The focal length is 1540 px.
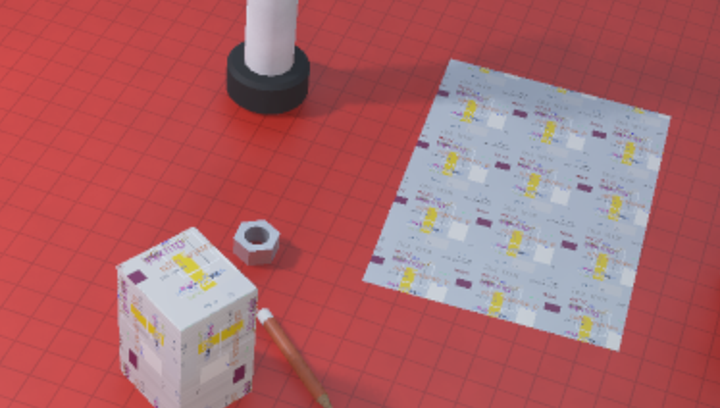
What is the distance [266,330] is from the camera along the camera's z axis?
1.17 metres

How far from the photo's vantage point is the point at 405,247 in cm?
125.2

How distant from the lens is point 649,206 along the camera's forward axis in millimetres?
1313

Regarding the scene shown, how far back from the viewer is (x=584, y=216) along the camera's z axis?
1.30 m

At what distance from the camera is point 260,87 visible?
4.352ft

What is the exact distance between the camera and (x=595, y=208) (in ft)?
4.28

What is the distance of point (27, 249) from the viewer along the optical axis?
3.984 ft
